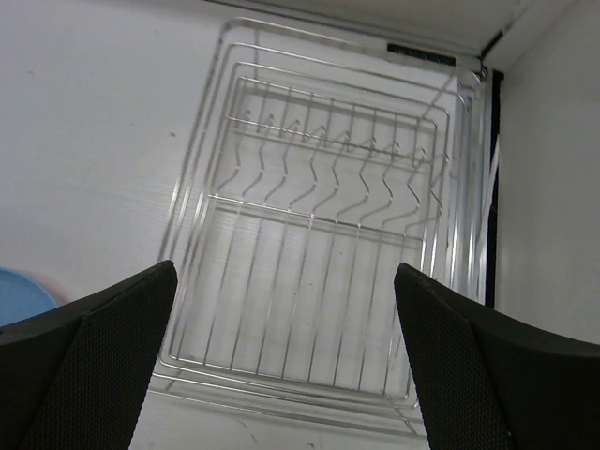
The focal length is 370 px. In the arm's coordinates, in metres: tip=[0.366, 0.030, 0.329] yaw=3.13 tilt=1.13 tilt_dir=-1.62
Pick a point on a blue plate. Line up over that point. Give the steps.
Blue plate: at (23, 299)
Spot straight below the gripper: (272, 303)
Gap right in the picture ≈ -0.288 m
Gap up in the picture ≈ -0.001 m
Picture right, in the arm's axes = (cos(yaw), sin(yaw)) = (cos(3.13), sin(3.13)) = (-1.000, 0.012)
Picture up, in the arm's axes = (-sin(yaw), cos(yaw)) = (-0.012, -1.000)
Move = gap right × picture right + gap up × picture up = -0.288 × (-1.000, 0.012) + (-0.001) × (-0.012, -1.000) = (0.288, -0.002) m
New position = tip + move = (0.366, 0.030) + (0.288, -0.002) = (0.654, 0.028) m
Distance to move = √(0.288² + (-0.002)²) = 0.288 m
Lined up already (within 0.02 m)? 0.288 ≥ 0.02, so no
